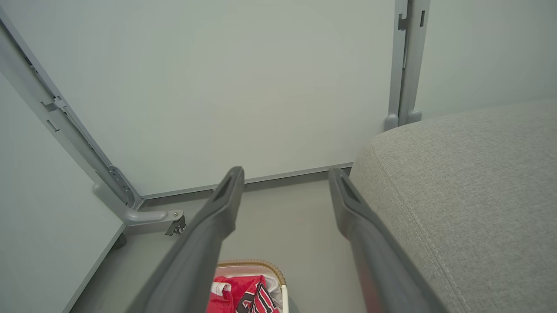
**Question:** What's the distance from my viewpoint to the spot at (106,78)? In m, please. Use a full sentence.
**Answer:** Seen from the camera, the spot at (106,78) lies at a depth of 0.597 metres.

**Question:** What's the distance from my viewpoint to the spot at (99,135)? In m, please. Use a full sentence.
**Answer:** Seen from the camera, the spot at (99,135) lies at a depth of 0.698 metres.

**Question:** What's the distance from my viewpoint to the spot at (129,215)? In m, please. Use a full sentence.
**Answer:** Seen from the camera, the spot at (129,215) lies at a depth of 0.722 metres.

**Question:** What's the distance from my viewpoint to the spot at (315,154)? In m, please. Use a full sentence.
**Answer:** Seen from the camera, the spot at (315,154) lies at a depth of 0.743 metres.

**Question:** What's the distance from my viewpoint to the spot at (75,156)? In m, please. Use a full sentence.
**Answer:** Seen from the camera, the spot at (75,156) lies at a depth of 0.605 metres.

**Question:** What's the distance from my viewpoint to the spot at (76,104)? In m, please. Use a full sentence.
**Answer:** Seen from the camera, the spot at (76,104) lies at a depth of 0.637 metres.

